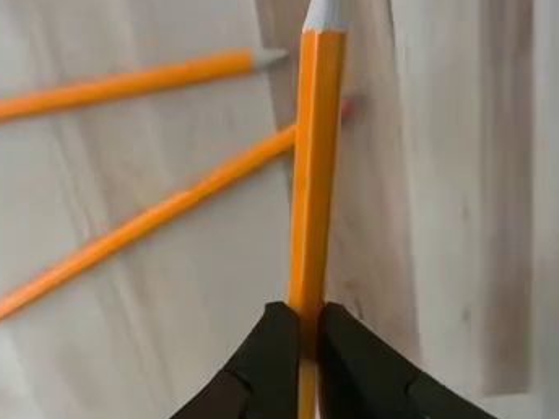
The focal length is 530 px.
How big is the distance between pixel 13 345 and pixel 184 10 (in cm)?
16.7

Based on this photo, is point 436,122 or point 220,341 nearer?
point 436,122

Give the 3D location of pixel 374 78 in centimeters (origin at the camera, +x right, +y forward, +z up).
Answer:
(3.3, 18.8, 4.6)

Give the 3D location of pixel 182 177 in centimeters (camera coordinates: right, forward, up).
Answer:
(-3.7, 20.4, 1.2)

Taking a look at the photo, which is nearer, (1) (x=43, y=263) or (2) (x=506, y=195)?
(2) (x=506, y=195)

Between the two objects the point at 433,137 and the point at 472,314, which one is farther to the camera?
the point at 472,314

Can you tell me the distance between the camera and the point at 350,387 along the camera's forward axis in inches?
2.89

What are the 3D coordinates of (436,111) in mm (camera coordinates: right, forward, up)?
(56, 191, 35)

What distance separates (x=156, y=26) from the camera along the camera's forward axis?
18.5 centimetres

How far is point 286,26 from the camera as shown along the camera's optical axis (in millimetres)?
182

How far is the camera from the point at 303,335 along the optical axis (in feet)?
0.304

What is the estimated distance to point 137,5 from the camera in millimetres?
183

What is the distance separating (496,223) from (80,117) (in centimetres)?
16.3

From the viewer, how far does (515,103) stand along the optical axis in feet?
0.618

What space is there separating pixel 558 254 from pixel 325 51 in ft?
0.527

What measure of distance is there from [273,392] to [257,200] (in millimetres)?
141

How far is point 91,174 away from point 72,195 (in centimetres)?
1.3

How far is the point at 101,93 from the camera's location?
7.60 inches

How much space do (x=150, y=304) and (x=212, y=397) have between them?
0.166 metres

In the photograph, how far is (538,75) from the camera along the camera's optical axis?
185 mm

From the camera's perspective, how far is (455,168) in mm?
198
